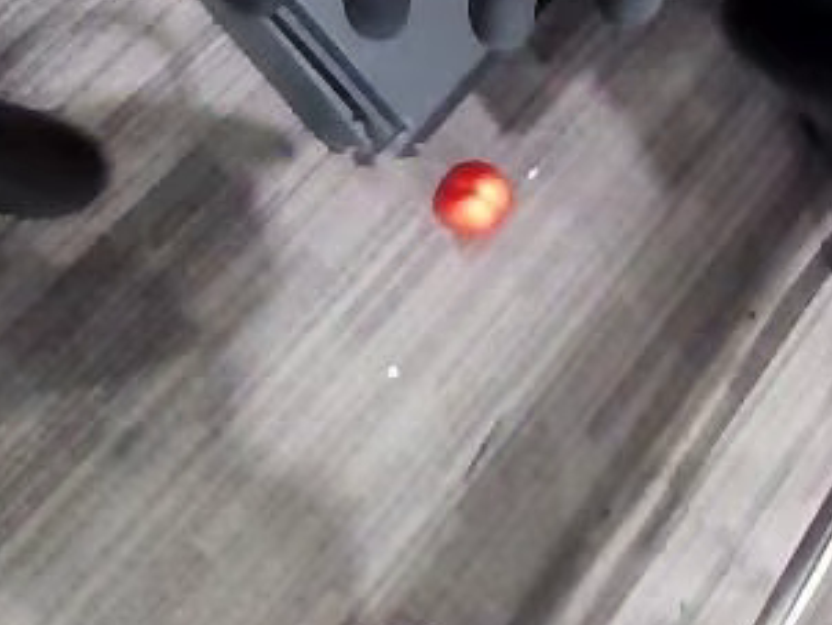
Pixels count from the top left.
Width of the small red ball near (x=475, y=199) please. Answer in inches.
Roughly 2.2 inches.
